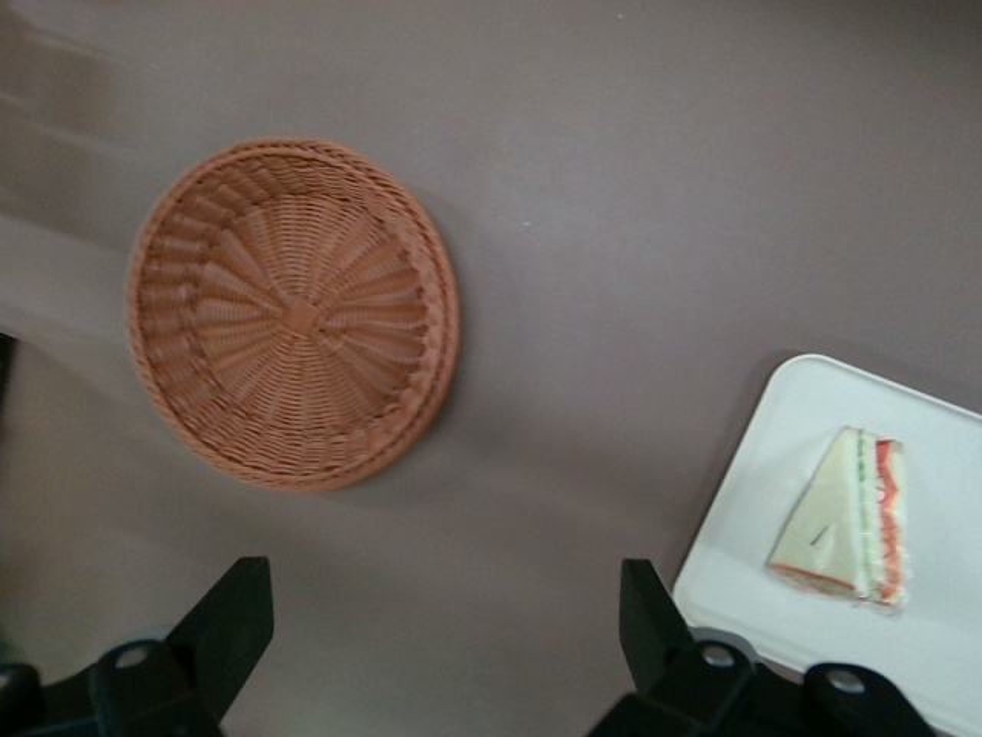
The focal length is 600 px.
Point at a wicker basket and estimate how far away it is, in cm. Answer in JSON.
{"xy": [292, 295], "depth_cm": 52.8}
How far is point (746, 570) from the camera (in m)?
0.525
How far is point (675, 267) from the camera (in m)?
0.502
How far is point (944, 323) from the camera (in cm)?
48.3
